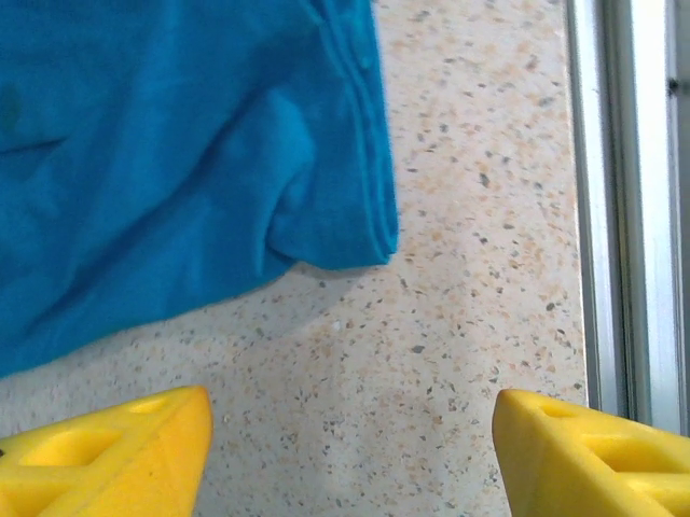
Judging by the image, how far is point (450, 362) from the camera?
0.172m

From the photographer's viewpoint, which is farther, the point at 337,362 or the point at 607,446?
the point at 337,362

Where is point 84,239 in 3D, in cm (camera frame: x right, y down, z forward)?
(-11.3, -0.8, 18.1)

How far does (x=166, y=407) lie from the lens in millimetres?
79

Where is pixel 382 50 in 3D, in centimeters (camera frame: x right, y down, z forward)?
(1.4, -7.9, 15.9)

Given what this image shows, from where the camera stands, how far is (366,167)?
0.501 ft

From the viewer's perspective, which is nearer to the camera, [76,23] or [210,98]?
[210,98]

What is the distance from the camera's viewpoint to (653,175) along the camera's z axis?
0.462 ft

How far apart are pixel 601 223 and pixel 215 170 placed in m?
0.148

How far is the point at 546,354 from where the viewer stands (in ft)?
0.529

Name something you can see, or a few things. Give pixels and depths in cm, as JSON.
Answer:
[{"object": "teal-blue t-shirt", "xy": [163, 162], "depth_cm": 16.3}]

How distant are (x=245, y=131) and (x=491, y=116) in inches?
3.62

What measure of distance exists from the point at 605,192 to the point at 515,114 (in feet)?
0.137

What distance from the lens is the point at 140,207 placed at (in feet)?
0.564

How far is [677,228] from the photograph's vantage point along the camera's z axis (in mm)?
141

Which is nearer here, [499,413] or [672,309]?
[499,413]

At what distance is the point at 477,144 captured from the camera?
155 millimetres

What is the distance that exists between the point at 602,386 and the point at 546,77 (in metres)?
0.116
